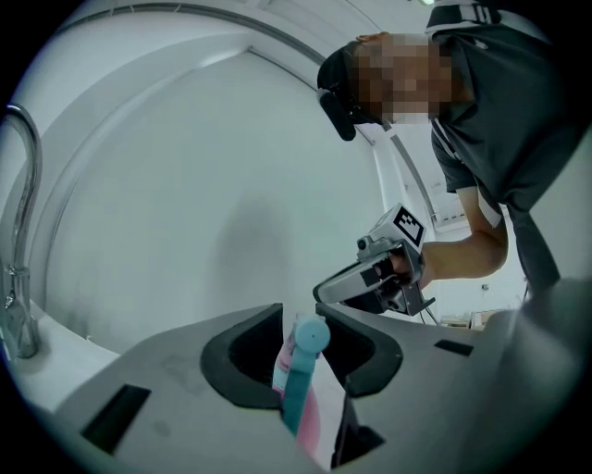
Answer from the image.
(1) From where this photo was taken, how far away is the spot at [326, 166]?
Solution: 68.3 cm.
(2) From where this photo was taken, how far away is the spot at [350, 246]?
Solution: 66.4 cm.
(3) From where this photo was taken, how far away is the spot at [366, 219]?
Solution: 81.6 cm.
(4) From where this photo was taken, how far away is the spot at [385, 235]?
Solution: 19.4 cm.
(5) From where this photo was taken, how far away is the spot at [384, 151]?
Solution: 116.9 cm.
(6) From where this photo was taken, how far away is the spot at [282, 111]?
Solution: 59.2 cm.
